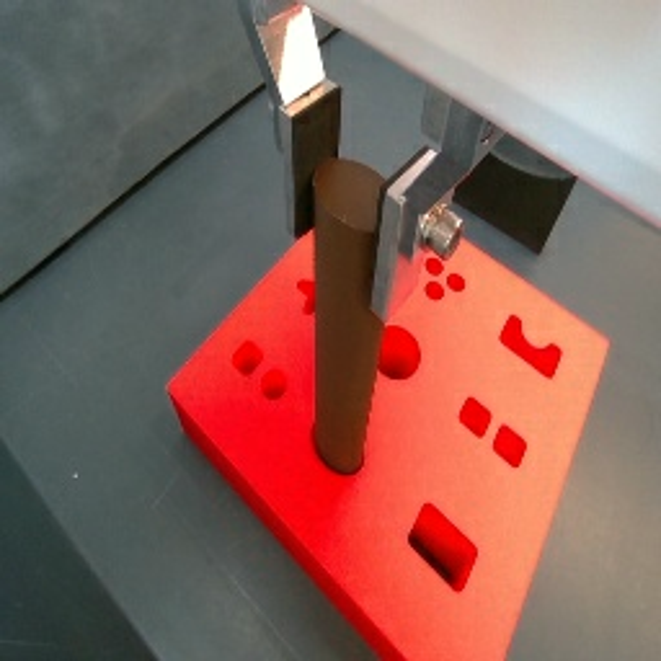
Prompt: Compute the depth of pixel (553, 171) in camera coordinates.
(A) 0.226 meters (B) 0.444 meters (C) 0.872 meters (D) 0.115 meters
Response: B

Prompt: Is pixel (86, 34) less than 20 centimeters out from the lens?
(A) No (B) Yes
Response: A

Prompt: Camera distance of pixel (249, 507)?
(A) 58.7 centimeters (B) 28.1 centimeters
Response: B

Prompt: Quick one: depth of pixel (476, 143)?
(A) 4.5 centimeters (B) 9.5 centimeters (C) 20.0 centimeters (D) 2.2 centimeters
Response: B

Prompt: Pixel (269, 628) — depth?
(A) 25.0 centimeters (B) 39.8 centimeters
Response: A

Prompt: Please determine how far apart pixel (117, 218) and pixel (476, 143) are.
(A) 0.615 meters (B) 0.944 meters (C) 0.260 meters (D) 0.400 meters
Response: D

